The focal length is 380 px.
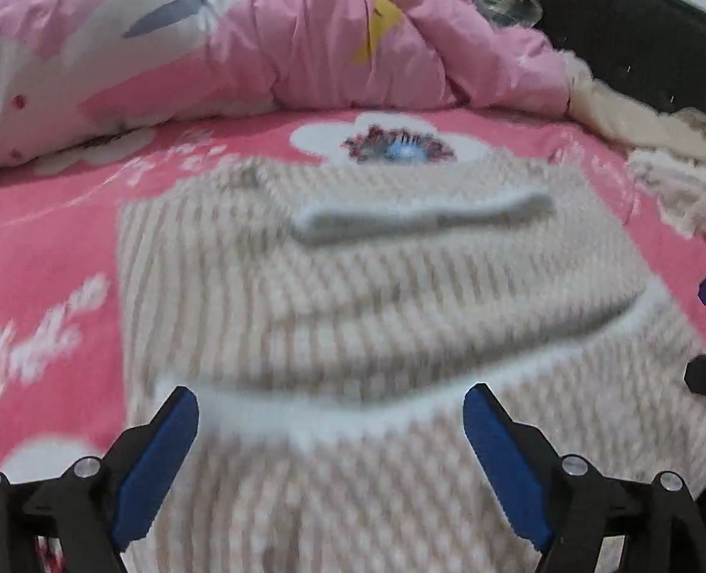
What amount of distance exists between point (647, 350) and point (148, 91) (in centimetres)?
56.5

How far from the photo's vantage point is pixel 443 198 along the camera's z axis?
283 mm

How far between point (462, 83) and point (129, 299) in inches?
20.81

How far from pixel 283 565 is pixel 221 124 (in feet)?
1.560

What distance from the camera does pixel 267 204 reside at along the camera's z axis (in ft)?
0.869

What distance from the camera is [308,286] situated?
22.5 cm

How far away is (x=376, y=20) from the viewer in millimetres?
409

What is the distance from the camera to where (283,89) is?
1.458ft

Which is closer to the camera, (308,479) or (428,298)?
(308,479)

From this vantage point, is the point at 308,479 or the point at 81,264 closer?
the point at 308,479

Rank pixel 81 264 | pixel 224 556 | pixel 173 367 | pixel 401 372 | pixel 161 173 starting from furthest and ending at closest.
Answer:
pixel 161 173, pixel 81 264, pixel 401 372, pixel 173 367, pixel 224 556

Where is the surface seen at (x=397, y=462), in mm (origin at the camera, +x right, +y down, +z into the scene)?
(22, 84, 167)

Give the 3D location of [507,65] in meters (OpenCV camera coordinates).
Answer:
(0.235, -0.329, 0.466)

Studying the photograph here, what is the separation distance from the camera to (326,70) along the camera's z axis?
438mm

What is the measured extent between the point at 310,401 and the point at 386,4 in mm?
504

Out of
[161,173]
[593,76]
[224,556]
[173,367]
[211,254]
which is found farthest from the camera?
[593,76]

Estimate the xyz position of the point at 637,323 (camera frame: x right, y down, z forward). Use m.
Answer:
(0.229, 0.028, 0.240)

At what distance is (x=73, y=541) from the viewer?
0.135 feet

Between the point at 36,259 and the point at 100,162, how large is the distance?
19.0cm

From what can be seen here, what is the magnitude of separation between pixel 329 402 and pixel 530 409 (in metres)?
0.109

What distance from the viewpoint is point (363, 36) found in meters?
0.417

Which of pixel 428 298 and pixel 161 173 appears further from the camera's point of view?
pixel 161 173

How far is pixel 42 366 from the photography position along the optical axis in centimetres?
19.1
